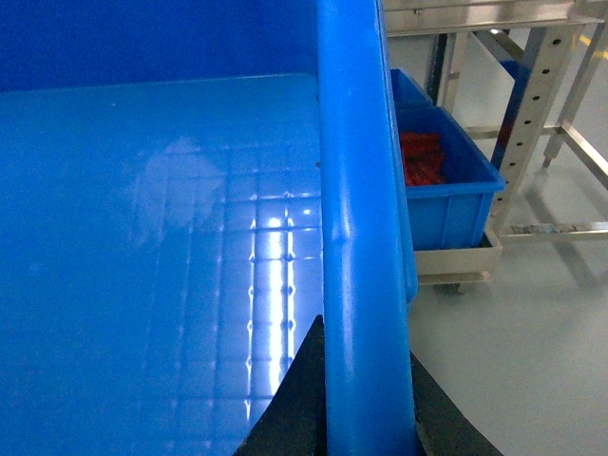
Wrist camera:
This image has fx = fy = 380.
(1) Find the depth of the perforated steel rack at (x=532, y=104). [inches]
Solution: 28.4
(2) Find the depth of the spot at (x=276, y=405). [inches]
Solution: 2.7
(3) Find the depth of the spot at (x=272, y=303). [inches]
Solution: 9.3
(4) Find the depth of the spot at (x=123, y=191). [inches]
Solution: 10.7
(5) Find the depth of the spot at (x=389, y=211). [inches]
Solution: 3.1
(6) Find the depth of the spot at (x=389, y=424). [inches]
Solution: 2.6
